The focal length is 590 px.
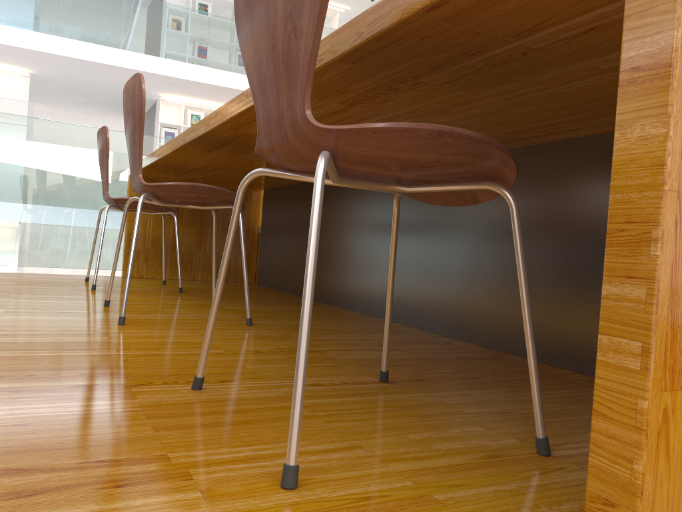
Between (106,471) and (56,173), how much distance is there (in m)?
2.84

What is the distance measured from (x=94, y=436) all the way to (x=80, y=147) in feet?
9.10

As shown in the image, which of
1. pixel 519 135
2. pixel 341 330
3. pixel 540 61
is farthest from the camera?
pixel 341 330

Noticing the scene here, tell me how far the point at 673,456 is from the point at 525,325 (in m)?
0.34

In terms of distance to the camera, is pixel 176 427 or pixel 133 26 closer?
pixel 176 427

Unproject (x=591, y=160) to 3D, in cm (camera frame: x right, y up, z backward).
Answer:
(59, 22, -138)

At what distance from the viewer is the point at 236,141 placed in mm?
1844

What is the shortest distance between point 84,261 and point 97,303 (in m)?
1.30

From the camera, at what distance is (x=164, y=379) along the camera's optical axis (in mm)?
1032

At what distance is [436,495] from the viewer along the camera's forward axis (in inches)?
24.3

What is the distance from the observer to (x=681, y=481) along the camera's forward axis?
0.46 meters

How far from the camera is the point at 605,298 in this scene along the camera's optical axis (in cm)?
48

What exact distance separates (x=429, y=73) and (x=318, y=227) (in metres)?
0.47

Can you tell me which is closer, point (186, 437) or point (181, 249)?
point (186, 437)

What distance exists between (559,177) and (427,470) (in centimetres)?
100

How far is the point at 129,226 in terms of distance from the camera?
3.24 meters

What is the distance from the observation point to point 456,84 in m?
1.05

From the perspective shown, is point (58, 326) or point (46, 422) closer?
point (46, 422)

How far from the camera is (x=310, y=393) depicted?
1004 millimetres

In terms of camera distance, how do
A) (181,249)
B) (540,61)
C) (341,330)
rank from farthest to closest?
(181,249) > (341,330) > (540,61)

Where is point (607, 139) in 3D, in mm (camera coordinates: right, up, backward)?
(606, 266, -1346)

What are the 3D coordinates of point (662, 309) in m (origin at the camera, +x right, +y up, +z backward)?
(0.24, -0.04, -0.44)

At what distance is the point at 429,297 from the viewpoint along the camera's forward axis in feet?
6.30
